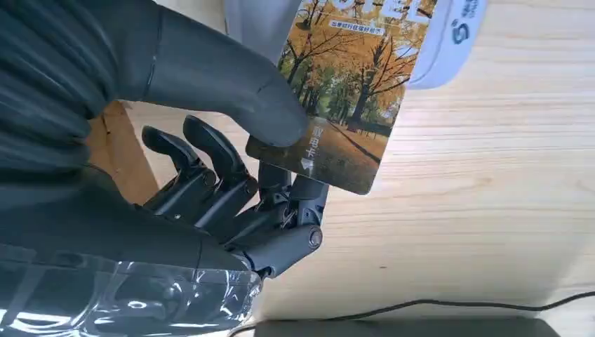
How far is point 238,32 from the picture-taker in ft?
0.531

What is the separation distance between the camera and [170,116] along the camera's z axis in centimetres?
21.3

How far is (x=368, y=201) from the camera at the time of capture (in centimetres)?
25.2
